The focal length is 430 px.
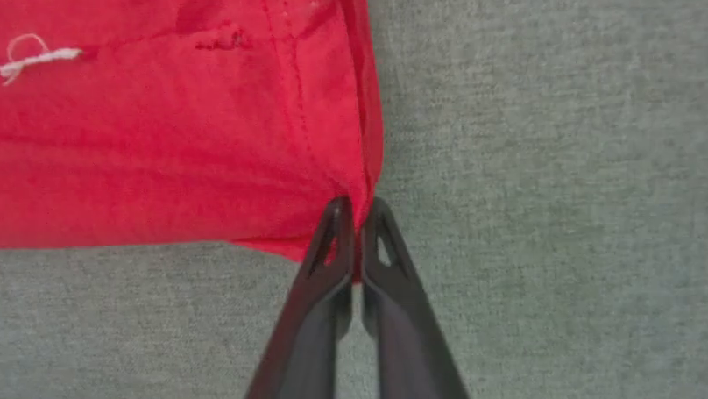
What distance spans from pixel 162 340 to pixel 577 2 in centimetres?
15.0

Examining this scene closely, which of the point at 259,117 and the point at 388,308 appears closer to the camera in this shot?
the point at 388,308

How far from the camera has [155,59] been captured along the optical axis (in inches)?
4.14

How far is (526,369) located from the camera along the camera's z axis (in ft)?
0.415

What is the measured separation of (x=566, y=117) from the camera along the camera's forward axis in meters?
0.104

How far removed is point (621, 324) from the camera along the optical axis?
11.8 cm

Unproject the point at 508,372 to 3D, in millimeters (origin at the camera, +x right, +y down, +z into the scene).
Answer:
(44, 49, 128)

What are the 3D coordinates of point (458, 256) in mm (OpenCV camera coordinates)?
(28, 15, 118)

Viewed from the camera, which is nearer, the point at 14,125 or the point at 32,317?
the point at 14,125

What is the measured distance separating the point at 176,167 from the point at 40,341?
0.082 metres

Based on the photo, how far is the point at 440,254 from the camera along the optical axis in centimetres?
11.9

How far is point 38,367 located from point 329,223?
124 mm

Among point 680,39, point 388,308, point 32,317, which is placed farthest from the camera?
point 32,317

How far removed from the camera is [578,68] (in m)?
0.101

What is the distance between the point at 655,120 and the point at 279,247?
3.90 inches

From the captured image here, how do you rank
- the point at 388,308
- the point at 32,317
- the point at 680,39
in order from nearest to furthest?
the point at 388,308, the point at 680,39, the point at 32,317

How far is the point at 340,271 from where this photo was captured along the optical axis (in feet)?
0.265

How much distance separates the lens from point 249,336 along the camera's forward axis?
136 millimetres

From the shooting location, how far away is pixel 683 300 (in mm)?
114

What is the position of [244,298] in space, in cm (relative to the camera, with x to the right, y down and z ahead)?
(-3.3, 2.9, 13.2)

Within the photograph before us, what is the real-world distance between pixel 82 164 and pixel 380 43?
0.088m

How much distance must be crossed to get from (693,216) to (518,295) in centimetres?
4.7
